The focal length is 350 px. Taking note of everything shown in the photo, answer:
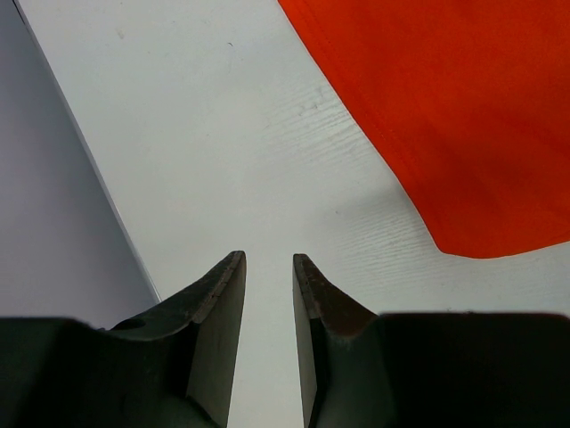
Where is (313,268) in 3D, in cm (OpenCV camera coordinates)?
(1.1, 1.7, 12.0)

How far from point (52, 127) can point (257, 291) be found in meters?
0.30

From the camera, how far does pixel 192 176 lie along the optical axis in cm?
31.7

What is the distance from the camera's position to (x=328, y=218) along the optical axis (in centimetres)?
27.5

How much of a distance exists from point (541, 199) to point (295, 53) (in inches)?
7.36

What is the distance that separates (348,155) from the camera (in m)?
0.26

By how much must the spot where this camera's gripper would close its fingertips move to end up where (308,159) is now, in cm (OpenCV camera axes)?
(2.6, -6.3, 11.8)

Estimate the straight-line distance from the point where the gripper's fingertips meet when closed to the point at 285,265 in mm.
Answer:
156

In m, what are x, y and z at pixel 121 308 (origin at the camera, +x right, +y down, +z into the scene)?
(-0.185, 0.104, 0.401)

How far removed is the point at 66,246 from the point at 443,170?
37.0 centimetres

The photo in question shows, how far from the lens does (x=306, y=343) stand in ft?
0.26

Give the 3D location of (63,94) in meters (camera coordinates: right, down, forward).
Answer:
(-0.224, -0.129, 0.354)

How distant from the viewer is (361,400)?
44mm

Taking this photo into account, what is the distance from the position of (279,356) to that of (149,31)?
1.031ft

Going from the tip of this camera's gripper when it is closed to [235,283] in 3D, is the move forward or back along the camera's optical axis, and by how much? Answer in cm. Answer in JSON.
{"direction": "back", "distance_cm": 2.3}

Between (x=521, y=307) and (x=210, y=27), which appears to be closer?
(x=521, y=307)

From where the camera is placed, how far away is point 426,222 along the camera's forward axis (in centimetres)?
24.0

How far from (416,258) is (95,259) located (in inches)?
13.37

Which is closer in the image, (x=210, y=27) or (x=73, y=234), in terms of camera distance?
(x=210, y=27)

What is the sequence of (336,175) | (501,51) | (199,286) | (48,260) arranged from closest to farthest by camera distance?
(199,286) < (501,51) < (336,175) < (48,260)

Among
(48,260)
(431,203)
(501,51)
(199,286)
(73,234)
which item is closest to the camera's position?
(199,286)

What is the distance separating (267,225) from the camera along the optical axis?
0.982 ft

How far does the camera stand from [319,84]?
0.816ft

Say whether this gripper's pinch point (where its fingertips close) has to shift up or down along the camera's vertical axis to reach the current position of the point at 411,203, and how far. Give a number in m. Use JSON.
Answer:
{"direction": "up", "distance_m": 0.028}

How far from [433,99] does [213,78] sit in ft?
0.55

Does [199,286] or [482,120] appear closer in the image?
[199,286]

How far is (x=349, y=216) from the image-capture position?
0.27m
